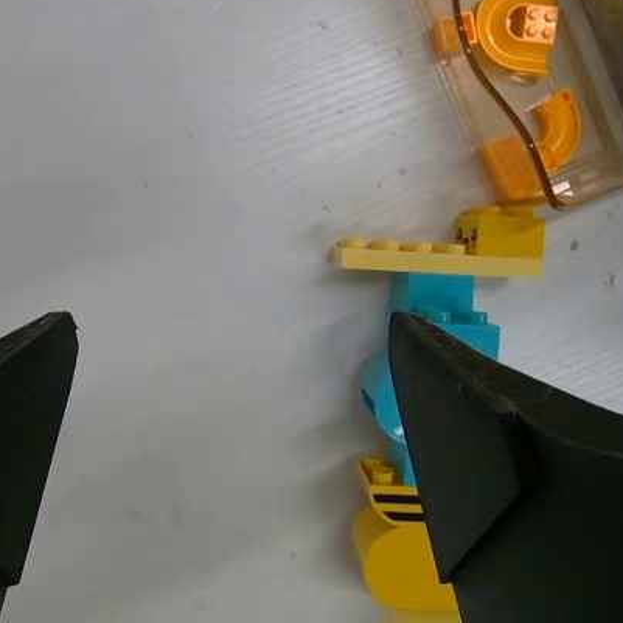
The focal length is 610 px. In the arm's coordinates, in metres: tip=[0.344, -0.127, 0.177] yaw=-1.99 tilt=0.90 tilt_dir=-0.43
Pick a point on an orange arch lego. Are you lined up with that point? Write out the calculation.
Orange arch lego: at (524, 56)
Spot straight below the gripper: (238, 294)
Gap right in the image ≈ 0.144 m
Gap up in the image ≈ 0.117 m
Image right, in the arm's axes = (cos(yaw), sin(yaw)) = (cos(-1.99), sin(-1.99)) = (-0.407, -0.913)
Image up, in the arm's axes = (-sin(yaw), cos(yaw)) = (0.913, -0.407)
Move = gap right · image right + gap up · image up = 0.144 · (-0.407, -0.913) + 0.117 · (0.913, -0.407) = (0.048, -0.179) m
Goal = tip + move = (0.344, -0.127) + (0.048, -0.179) = (0.392, -0.306) m
Length of the move = √(0.048² + (-0.179)²) = 0.185 m
Lined up (within 0.02 m)? 0.185 ≥ 0.02, so no
